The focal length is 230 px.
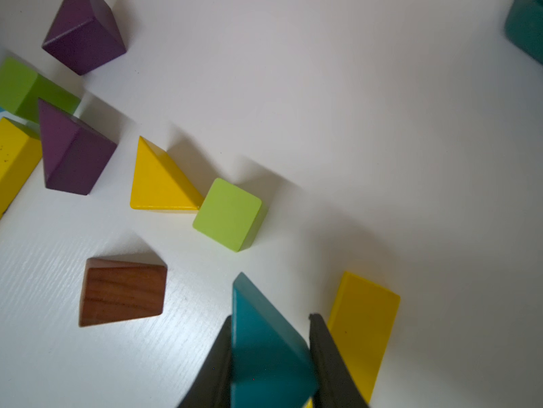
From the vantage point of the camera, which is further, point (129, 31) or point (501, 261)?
point (129, 31)

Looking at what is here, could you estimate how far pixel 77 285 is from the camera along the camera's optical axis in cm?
15.8

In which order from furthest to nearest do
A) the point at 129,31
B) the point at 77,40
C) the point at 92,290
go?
the point at 129,31, the point at 77,40, the point at 92,290

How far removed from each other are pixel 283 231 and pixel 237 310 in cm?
7.7

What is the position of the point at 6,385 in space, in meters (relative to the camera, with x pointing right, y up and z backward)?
(-0.176, -0.112, -0.154)

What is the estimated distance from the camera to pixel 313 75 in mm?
160

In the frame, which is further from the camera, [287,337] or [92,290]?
[92,290]

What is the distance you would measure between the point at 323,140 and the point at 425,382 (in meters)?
0.15

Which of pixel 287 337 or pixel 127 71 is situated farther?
pixel 127 71

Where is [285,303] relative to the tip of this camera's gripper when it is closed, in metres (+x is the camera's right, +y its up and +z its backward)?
(0.009, -0.010, -0.049)

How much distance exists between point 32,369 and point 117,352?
0.06 meters

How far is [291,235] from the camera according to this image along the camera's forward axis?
149mm

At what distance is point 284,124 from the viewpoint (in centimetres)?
15.7

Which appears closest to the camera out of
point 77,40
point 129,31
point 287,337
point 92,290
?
point 287,337

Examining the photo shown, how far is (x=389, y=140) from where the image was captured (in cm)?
15.2

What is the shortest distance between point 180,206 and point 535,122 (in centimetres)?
22.7

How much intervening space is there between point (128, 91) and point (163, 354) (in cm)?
17.5

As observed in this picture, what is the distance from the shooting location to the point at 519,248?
0.14 m

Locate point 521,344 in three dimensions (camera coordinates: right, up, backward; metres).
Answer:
(0.145, -0.076, -0.134)

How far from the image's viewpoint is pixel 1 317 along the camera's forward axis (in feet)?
0.52

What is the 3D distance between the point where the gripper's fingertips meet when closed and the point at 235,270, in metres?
0.06

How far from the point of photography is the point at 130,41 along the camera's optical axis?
0.18 m

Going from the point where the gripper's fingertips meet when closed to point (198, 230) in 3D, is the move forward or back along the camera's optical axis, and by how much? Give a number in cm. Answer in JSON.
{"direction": "forward", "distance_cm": 3.0}

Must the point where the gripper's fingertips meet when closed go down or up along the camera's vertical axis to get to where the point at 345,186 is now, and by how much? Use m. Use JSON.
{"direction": "up", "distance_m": 0.060}

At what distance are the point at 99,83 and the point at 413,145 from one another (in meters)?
0.23

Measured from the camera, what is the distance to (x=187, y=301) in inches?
5.92

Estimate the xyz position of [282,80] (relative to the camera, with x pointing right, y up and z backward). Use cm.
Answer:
(0.8, 8.2, -16.1)
